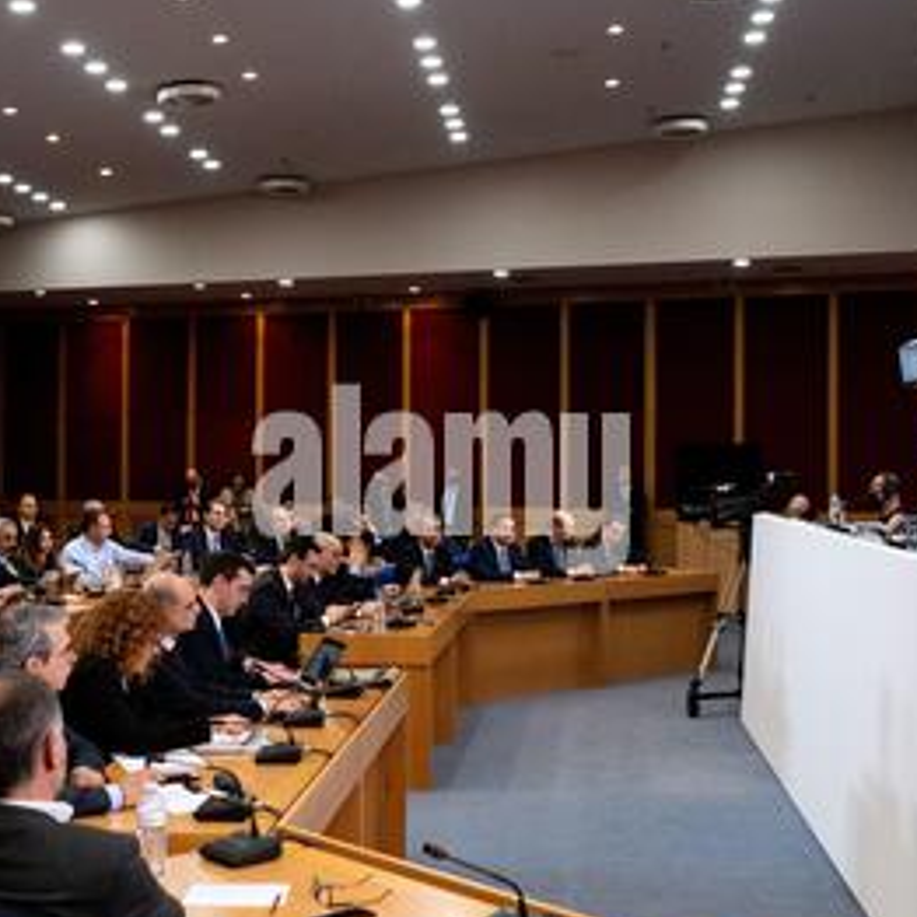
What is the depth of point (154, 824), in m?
3.084
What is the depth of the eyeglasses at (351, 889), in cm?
283.4
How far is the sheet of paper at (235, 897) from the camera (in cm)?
281.6
